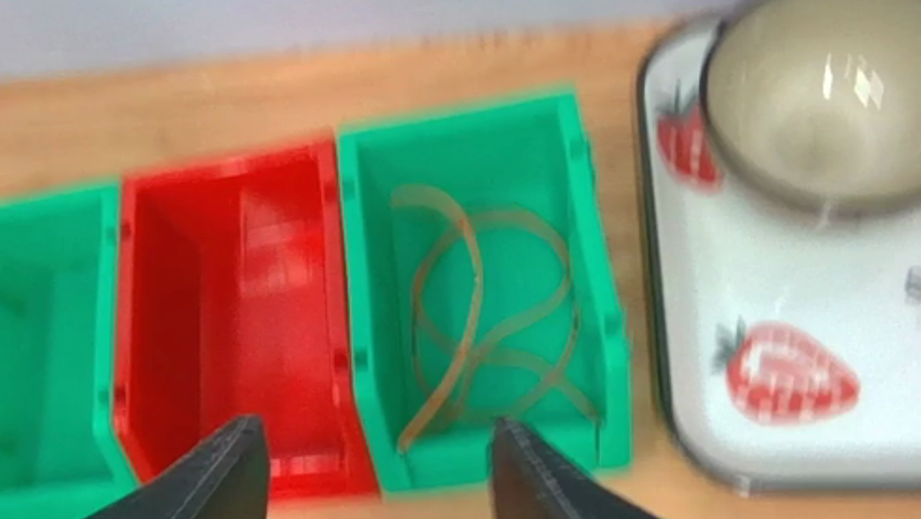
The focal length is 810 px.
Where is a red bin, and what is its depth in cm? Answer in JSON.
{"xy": [234, 292], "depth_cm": 48.7}
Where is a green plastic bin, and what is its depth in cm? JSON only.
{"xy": [12, 448], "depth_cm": 47.4}
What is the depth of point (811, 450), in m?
0.384
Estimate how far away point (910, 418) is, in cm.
37.9
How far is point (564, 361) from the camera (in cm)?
42.5
